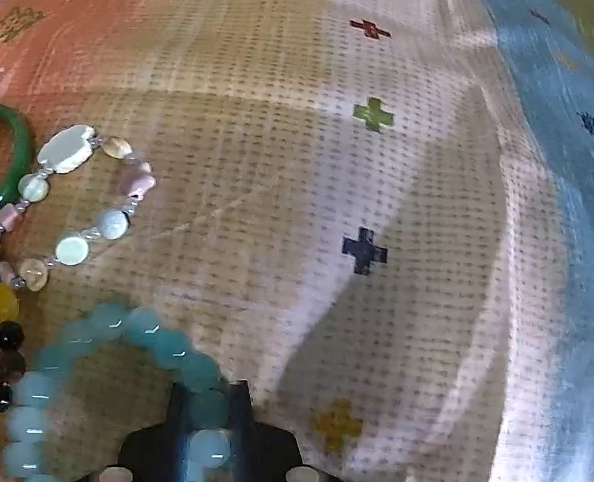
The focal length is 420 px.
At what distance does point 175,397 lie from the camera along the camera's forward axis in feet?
0.334

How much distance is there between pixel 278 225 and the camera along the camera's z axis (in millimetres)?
134

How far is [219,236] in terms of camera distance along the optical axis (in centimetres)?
13.0

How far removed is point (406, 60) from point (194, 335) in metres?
0.154

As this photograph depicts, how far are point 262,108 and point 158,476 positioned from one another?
5.10 inches

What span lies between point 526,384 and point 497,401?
0.048 ft

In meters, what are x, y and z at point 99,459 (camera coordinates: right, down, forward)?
(-0.054, 0.061, 0.096)

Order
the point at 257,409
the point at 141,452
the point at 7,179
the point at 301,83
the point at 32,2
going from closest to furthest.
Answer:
the point at 141,452 < the point at 257,409 < the point at 7,179 < the point at 301,83 < the point at 32,2

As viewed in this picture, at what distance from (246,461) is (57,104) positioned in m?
0.155

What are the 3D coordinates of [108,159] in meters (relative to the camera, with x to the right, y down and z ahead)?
(-0.066, -0.031, 0.139)

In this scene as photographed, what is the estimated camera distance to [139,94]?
15.4 cm

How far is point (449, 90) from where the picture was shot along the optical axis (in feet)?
0.579

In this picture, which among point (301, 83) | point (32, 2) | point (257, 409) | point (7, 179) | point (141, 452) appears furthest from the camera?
point (32, 2)

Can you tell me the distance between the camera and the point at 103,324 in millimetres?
111

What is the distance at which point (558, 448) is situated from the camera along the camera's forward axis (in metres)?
0.116

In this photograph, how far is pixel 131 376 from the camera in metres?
0.109

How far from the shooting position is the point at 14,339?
3.98 inches

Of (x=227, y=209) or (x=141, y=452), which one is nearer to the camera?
(x=141, y=452)

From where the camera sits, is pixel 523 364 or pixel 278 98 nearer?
pixel 523 364

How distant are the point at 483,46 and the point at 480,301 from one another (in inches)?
6.12

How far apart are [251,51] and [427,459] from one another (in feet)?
0.552

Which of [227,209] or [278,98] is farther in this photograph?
[278,98]

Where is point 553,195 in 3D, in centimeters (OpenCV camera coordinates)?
(11.2, -2.3, 15.7)
